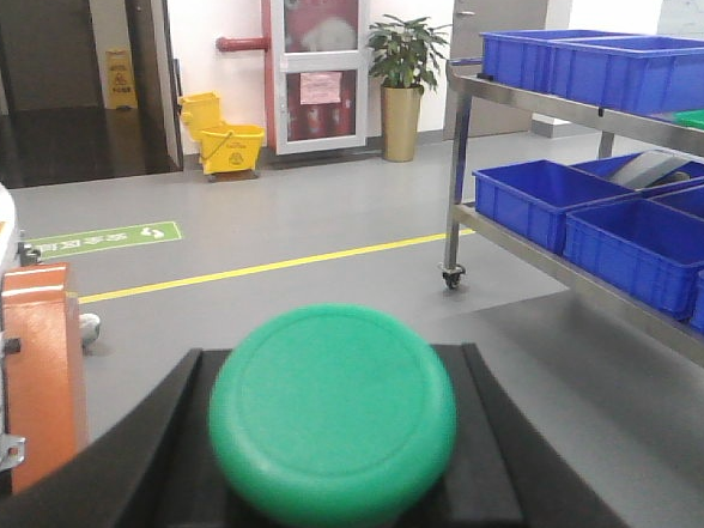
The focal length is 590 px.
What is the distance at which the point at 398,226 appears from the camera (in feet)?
10.37

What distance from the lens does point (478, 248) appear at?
288.3cm

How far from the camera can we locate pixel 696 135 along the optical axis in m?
1.34

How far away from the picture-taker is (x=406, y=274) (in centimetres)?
264.0

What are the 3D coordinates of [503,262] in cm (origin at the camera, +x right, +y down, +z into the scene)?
(69.0, -0.7, 274.0)

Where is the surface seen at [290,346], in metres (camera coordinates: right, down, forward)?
(-0.010, 0.013, 0.094)

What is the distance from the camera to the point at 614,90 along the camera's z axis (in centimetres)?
157.7

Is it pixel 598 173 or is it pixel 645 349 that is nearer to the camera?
pixel 645 349

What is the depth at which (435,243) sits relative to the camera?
2.96 meters

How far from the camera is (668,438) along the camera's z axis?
1719mm

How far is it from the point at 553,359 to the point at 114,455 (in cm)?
212.8

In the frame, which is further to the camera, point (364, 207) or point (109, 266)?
point (364, 207)

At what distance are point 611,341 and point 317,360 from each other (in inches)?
90.25

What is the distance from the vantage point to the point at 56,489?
75mm

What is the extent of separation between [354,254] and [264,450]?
274.5 cm

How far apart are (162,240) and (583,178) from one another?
1.96 m

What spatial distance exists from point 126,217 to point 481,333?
208.2cm

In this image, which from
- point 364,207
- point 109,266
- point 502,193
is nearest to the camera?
point 502,193

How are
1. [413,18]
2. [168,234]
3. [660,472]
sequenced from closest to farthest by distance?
1. [660,472]
2. [168,234]
3. [413,18]

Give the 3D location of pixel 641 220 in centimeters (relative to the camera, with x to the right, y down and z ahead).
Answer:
(92.2, -13.9, 193.6)

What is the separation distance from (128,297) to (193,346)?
0.50 metres

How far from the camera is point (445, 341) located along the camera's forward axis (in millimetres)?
2147

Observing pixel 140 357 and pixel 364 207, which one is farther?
pixel 364 207
